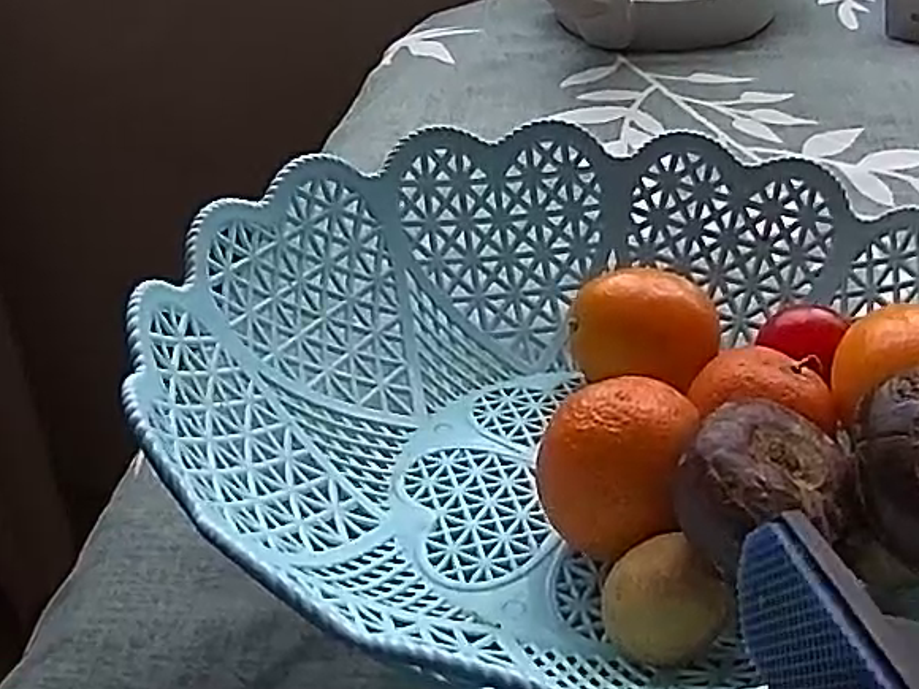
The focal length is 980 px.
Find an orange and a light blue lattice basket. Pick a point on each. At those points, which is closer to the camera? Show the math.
Orange: at (610, 447), depth ≈ 19.4 cm
Light blue lattice basket: at (347, 384), depth ≈ 26.0 cm
Compare the depths: 19.4 < 26.0
Closer to the camera: orange
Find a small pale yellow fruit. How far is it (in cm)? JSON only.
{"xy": [664, 604], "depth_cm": 17.1}
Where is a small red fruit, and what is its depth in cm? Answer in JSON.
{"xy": [805, 333], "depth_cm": 23.2}
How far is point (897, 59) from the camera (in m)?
0.444
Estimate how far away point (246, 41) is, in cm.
89.4
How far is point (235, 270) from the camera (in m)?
0.252
